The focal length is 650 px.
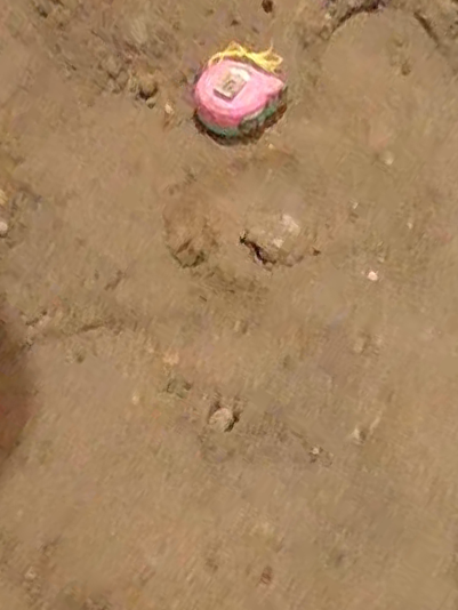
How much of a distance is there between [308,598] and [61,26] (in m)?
0.582

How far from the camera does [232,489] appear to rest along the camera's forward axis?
479 mm

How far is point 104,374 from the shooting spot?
1.699 ft

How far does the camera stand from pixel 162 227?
1.909 feet

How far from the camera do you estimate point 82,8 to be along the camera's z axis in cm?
69.3

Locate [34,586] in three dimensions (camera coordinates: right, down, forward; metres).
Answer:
(-0.141, 0.204, 0.444)

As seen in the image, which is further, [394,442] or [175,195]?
[175,195]

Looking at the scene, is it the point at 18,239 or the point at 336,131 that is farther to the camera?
the point at 336,131

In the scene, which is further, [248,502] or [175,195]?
[175,195]

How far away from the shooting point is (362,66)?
2.190ft

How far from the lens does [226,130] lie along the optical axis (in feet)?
2.034

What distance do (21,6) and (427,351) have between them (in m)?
0.525

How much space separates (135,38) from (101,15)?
4.9 cm

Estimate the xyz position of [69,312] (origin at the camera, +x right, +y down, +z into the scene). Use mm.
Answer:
(-134, 7, 540)

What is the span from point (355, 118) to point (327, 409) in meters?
0.285

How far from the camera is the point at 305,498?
1.574 feet

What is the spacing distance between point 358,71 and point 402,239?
0.186 m

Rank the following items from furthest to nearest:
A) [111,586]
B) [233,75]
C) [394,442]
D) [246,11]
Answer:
1. [246,11]
2. [233,75]
3. [394,442]
4. [111,586]

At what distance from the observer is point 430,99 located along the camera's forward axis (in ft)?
2.131

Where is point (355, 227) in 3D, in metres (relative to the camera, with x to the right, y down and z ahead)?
(0.109, -0.065, 0.588)

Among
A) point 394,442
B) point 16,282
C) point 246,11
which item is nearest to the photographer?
point 394,442

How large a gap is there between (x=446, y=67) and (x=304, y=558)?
47.5cm

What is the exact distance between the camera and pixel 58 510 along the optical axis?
1.531 feet
